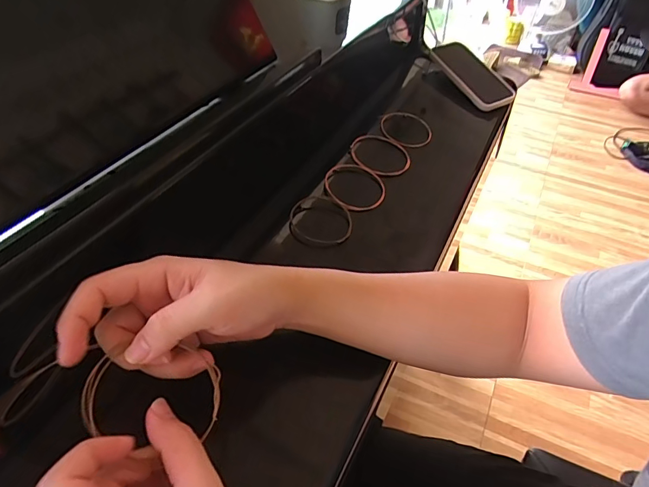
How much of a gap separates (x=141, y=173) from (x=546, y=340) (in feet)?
1.122

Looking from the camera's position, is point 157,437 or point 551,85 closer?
point 157,437

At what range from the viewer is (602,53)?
6.762 feet

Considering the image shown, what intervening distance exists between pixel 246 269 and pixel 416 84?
0.519m

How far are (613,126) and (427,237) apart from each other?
6.559ft

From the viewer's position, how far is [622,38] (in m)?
2.014

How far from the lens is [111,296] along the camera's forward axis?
25.5 centimetres

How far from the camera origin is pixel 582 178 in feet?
5.557

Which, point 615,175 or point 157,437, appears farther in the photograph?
point 615,175

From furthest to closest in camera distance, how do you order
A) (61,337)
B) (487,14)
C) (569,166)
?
(487,14) > (569,166) > (61,337)

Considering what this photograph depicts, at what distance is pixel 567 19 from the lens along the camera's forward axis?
2.125 m

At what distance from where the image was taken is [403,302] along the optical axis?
32.5 centimetres

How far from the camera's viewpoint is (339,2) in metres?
0.581

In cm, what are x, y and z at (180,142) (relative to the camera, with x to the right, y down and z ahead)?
(-11.5, -8.2, 36.0)

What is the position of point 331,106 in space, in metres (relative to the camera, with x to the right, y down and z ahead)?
(0.011, -0.206, 0.646)

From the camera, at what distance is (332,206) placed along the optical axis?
47.1cm

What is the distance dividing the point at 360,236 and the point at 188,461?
10.34 inches

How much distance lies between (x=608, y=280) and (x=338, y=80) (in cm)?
46.8

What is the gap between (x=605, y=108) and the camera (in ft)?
6.621

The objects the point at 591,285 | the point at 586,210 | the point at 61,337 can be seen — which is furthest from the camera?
the point at 586,210

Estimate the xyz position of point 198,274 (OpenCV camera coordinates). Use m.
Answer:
(-0.075, 0.019, 0.268)

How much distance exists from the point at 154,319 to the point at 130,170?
140 mm

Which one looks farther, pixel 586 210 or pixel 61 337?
pixel 586 210
